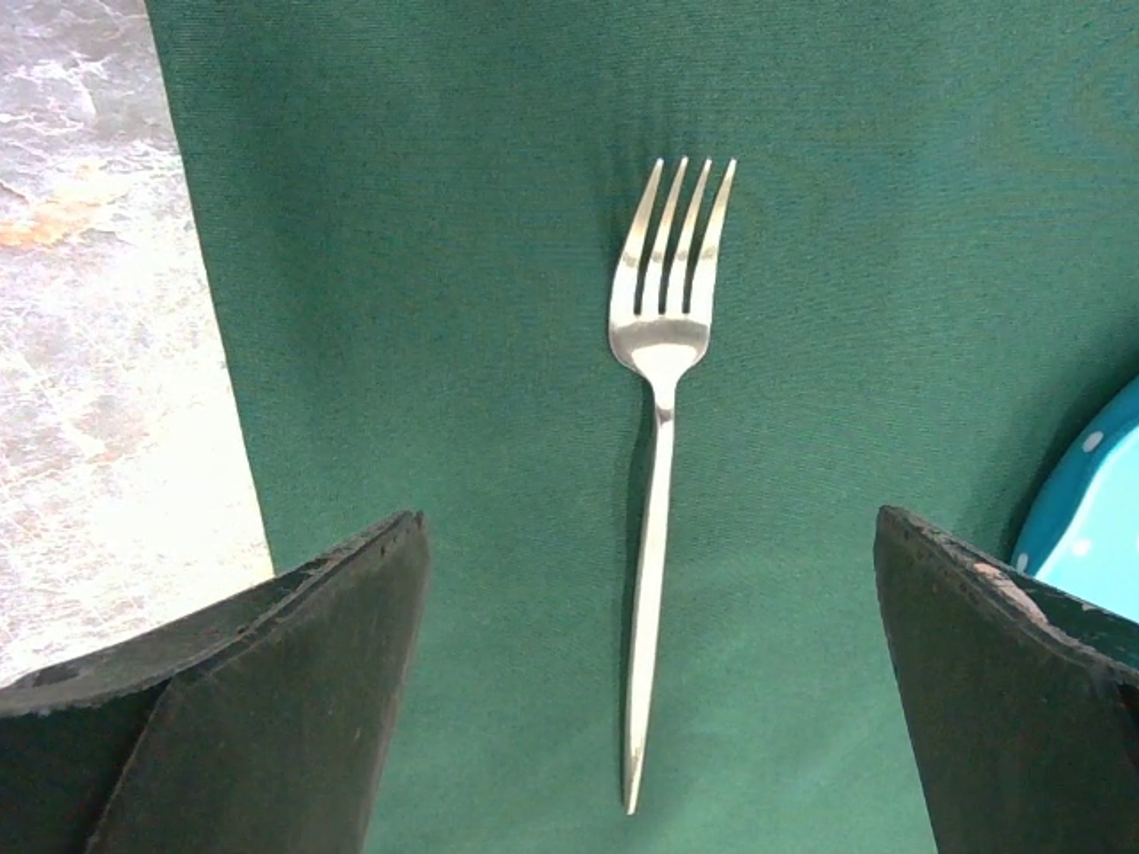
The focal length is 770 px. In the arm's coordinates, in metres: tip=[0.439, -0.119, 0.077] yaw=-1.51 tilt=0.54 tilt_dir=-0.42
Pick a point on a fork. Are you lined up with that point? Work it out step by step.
Fork: pixel (659, 324)
Where the gripper would land: (588, 410)
Error right in the picture ≈ 0.018 m
Error up in the picture ≈ 0.023 m
Picture right, in the arm's axes = (cos(yaw), sin(yaw)) = (cos(-1.51), sin(-1.51)) = (0.061, -0.998)
Picture up, in the arm's axes = (-sin(yaw), cos(yaw)) = (0.998, 0.061)
Move = error right × picture right + error up × picture up = 0.018 × (0.061, -0.998) + 0.023 × (0.998, 0.061) = (0.024, -0.017) m
Target = tip + move = (0.439, -0.119) + (0.024, -0.017) = (0.463, -0.136) m
Distance to move = √(0.024² + (-0.017)²) = 0.029 m
Lined up (within 0.02 m)? 0.029 ≥ 0.02, so no
